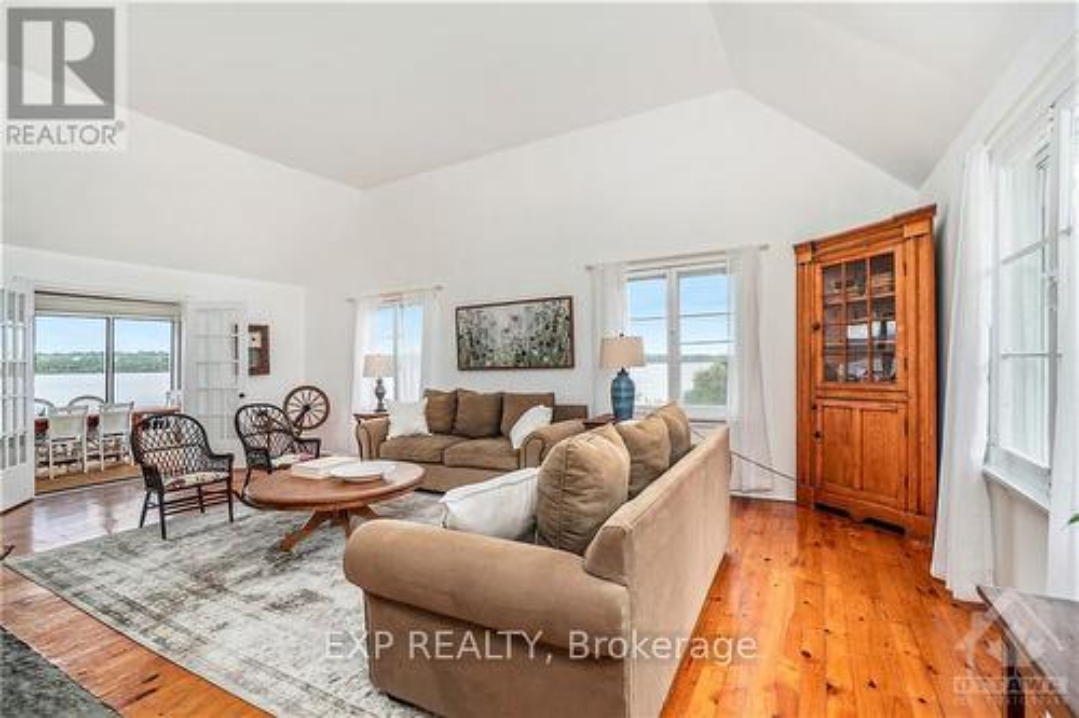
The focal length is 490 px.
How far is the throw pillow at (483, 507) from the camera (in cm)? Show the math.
Edges: (440, 503), (536, 503)
True size ≈ 33.4 cm
Apparent size = 536 - 440 = 96 px
Distance = focal length × true size / apparent size = 490 × 33.4 / 96 = 170.5 cm
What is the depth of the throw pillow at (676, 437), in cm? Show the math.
Edges: (665, 404), (683, 456)
True size ≈ 29.0 cm
Apparent size = √((683 - 665)² + (456 - 404)²) = 55 px
Distance = focal length × true size / apparent size = 490 × 29.0 / 55 = 258.4 cm
